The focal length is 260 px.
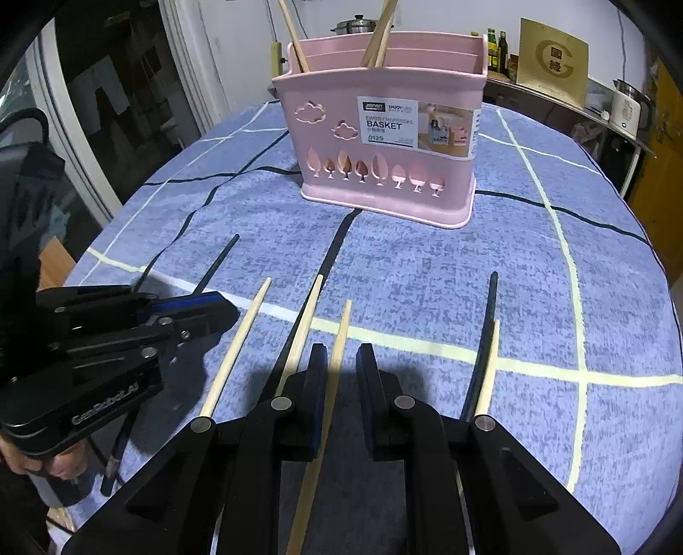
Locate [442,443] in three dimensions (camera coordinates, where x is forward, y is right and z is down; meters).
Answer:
(0.058, 0.028, 0.042)

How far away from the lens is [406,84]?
0.111m

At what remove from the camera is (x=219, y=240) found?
201 millimetres

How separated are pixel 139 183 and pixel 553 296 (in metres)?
3.751

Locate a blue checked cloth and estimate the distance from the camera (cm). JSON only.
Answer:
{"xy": [427, 278], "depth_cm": 14.8}

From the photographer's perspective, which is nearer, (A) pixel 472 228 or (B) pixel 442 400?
(B) pixel 442 400

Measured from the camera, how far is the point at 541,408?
0.299 ft

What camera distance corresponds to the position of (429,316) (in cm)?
13.4

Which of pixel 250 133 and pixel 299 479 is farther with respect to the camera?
pixel 250 133

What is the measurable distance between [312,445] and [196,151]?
51.0 centimetres

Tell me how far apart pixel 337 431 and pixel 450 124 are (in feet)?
0.563

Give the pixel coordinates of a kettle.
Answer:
[628,107]

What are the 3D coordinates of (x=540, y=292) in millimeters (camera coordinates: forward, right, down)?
(128, 125, 4)

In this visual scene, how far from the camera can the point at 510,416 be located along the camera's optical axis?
0.309ft

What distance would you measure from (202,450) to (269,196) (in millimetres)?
214

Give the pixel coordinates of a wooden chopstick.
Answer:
(331, 388)

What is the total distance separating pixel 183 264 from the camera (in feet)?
0.628

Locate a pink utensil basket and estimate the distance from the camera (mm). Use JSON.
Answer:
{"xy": [384, 171], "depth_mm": 169}

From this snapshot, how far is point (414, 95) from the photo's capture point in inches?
4.52

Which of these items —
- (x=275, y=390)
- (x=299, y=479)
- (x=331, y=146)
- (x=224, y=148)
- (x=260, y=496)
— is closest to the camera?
(x=260, y=496)

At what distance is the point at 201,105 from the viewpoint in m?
0.862
